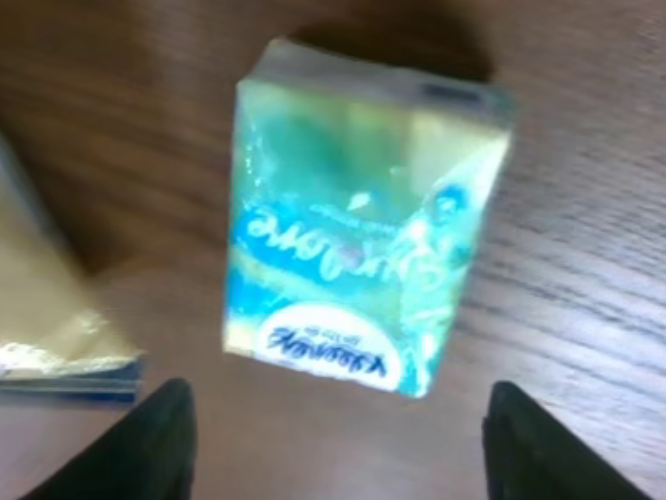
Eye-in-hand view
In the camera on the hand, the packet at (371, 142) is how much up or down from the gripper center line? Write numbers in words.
Three centimetres up
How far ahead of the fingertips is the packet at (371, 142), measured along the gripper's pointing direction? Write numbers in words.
Three centimetres
